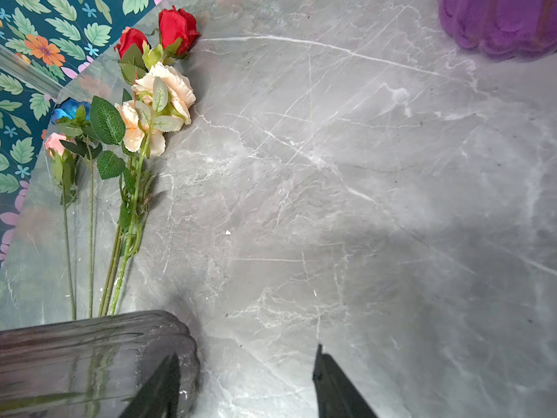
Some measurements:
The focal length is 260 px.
Panning which way, right or left, would carry the purple vase located at (507,26) out of view before it ever reaches the centre? Answer: left
If a sideways scanning beam hits the purple vase located at (507,26) after the dark vase located at (20,393), is it travelling toward the left or right? Answer: right
Is nudging the dark vase located at (20,393) to the right in the camera frame the way to close the gap between it and the gripper? Answer: yes
